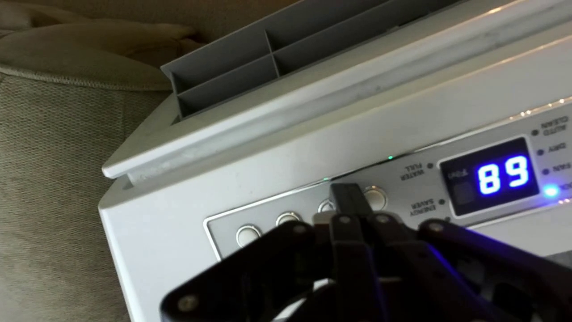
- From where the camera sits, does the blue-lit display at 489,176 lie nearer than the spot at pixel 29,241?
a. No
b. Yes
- b. Yes
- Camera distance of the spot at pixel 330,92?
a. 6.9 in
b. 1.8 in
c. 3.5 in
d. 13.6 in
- a. 6.9 in
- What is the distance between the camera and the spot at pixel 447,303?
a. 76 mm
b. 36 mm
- a. 76 mm
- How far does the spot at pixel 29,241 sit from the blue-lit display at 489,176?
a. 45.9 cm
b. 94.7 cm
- a. 45.9 cm
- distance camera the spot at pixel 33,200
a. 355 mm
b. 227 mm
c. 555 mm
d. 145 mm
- a. 355 mm
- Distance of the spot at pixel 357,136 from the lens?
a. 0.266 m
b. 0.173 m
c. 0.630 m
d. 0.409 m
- b. 0.173 m
